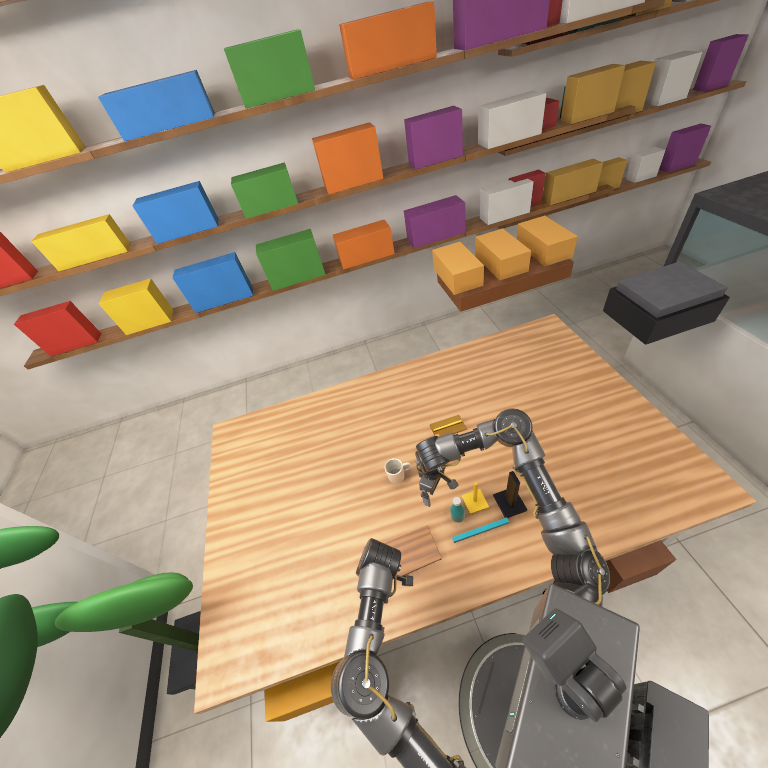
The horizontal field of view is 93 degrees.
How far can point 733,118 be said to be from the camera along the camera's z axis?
114.23 inches

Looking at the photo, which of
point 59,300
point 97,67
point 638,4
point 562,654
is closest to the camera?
point 562,654

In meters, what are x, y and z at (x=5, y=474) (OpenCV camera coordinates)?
(-3.243, 0.775, 3.119)

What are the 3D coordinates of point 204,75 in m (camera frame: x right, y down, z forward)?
(-0.988, -1.699, 2.004)

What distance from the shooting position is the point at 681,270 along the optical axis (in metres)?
1.881

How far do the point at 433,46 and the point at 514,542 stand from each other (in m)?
2.425

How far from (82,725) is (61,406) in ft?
8.497

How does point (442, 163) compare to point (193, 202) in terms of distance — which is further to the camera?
point (442, 163)

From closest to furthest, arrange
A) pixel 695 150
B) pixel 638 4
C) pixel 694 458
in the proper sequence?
pixel 694 458
pixel 638 4
pixel 695 150

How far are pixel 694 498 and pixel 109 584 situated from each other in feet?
8.629

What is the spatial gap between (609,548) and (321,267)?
2247mm

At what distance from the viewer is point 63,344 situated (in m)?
2.448

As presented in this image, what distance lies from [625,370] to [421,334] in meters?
1.694

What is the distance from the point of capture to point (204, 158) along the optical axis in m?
2.255

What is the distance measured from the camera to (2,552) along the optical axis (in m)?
1.062

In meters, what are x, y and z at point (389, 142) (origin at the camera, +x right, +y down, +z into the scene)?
(0.037, -1.638, 2.469)

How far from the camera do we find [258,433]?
73.26 inches

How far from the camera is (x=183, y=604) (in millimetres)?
2200

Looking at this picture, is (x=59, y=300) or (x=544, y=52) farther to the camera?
(x=59, y=300)

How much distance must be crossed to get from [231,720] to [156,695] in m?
0.453

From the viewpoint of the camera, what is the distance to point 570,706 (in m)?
0.647

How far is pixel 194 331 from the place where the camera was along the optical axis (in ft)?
9.924

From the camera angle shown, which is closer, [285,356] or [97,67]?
[97,67]
